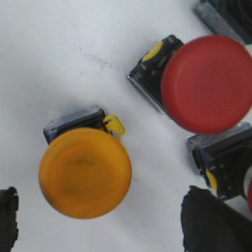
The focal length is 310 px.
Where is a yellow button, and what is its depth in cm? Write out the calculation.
Location: (86, 173)
Edge pixels: (39, 173), (131, 173)
Size in pixels = 131 - 39 = 92 px
Real size ≈ 3.8 cm
Depth = focal length · real size / size in pixels = 310 · 3.8 / 92 = 12.8 cm
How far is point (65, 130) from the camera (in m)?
0.167
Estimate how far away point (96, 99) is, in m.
0.194
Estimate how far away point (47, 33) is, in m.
0.183
